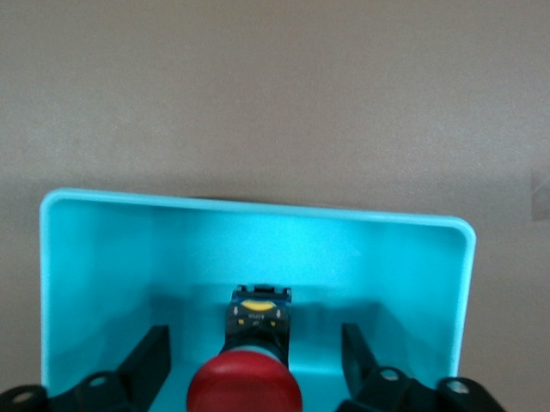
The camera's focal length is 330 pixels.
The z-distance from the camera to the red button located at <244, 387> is 104 mm.
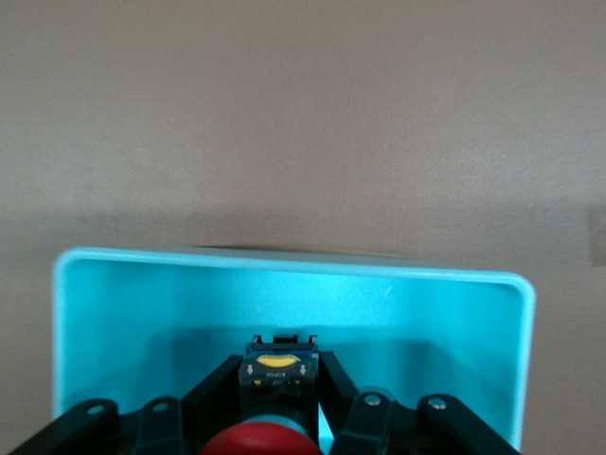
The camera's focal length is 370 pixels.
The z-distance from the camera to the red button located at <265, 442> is 98 mm.
